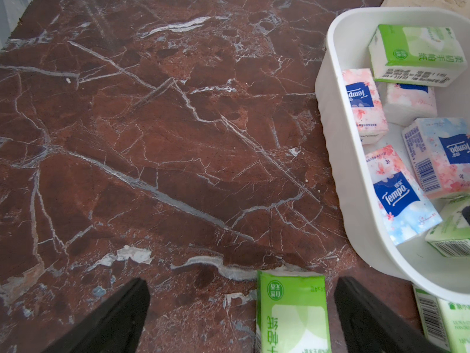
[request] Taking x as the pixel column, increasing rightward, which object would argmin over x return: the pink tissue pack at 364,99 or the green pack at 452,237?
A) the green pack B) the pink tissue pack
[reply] B) the pink tissue pack
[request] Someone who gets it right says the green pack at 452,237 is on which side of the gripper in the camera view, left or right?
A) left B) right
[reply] B) right
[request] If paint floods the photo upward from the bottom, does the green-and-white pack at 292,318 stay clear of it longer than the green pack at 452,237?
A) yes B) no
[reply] B) no
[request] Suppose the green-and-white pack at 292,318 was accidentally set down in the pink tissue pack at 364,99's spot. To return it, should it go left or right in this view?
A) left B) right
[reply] A) left
